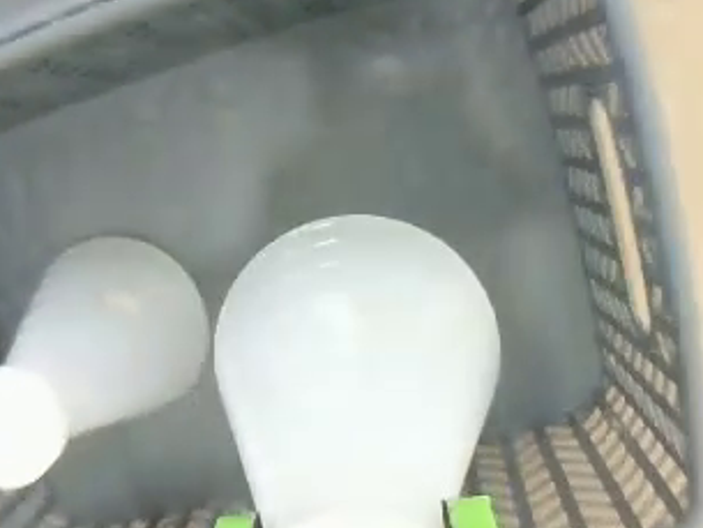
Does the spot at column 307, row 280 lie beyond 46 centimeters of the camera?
no
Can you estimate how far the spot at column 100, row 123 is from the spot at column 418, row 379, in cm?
24.1 centimeters
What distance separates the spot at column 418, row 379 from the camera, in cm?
18.3 centimeters
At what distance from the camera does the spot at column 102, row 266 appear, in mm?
343 millimeters
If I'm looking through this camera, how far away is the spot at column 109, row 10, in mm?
238 millimeters
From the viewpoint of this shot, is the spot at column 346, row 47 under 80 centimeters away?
yes
